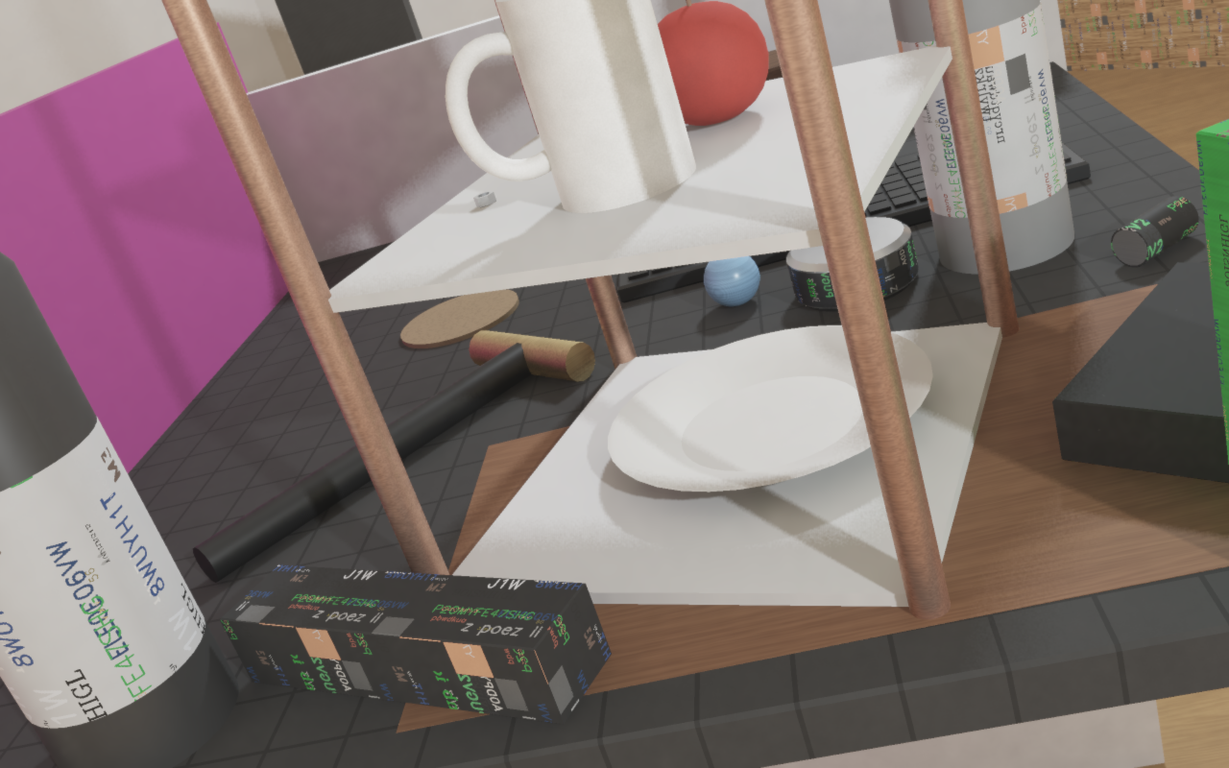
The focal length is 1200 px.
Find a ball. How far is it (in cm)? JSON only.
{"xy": [732, 280], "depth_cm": 83.3}
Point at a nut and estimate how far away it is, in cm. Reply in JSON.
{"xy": [485, 199], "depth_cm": 61.0}
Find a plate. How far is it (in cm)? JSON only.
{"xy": [754, 412], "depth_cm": 67.8}
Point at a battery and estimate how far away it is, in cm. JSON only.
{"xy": [1154, 231], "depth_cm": 71.3}
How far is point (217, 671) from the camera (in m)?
0.579
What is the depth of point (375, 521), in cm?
72.0
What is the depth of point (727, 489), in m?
0.584
